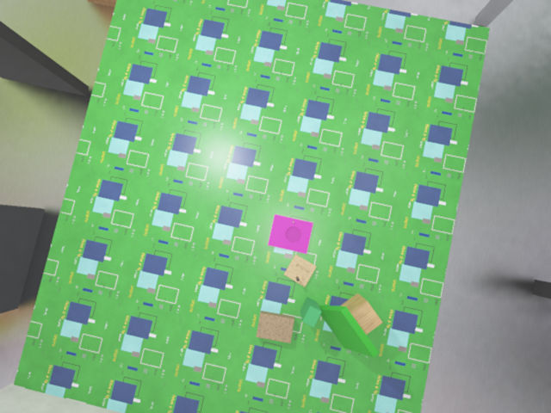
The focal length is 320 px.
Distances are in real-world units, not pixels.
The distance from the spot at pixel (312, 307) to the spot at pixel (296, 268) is 13.5 cm.
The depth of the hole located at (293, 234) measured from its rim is 0.6 cm.
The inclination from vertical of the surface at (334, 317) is 20 degrees.
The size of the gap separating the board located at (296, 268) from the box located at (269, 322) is 8.9 cm.
